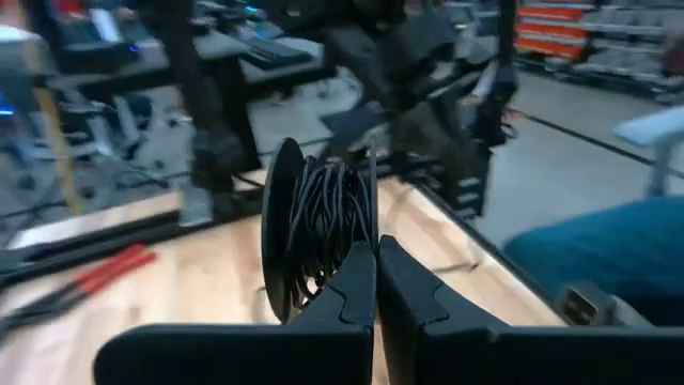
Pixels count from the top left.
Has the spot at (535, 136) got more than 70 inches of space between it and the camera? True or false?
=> true
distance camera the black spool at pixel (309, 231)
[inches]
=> 5.0
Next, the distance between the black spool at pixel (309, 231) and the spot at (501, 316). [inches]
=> 15.8
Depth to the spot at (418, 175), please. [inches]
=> 29.5
